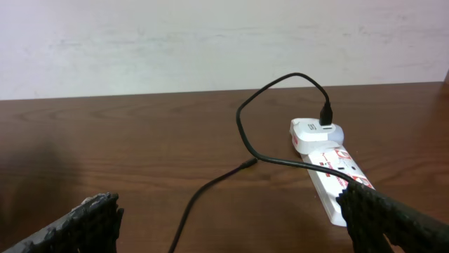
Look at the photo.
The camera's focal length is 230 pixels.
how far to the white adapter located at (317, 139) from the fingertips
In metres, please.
The gap is 0.271 m.

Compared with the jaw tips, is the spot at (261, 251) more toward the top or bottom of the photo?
The spot at (261, 251) is closer to the bottom edge than the jaw tips.

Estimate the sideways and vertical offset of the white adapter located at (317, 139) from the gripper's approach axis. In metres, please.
Move the gripper 0.136 m right and 0.083 m down.

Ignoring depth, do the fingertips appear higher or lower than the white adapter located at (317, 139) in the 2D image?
In the 2D image, the fingertips appear lower than the white adapter located at (317, 139).

